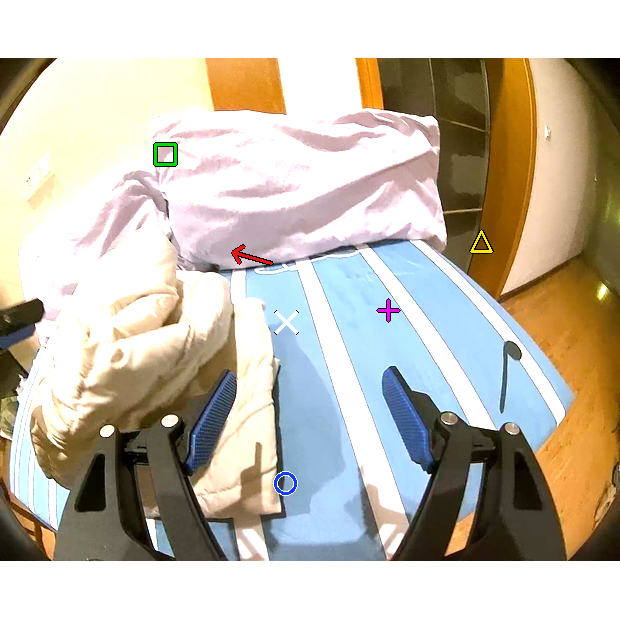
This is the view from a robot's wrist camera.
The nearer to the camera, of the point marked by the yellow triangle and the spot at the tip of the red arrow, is the spot at the tip of the red arrow.
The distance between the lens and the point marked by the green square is 34.5 centimetres.
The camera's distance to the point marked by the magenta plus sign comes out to 33.9 centimetres.
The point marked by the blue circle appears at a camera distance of 18.4 centimetres.
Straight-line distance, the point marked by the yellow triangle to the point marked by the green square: 161.3 centimetres.
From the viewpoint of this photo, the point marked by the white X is 34.7 centimetres away.
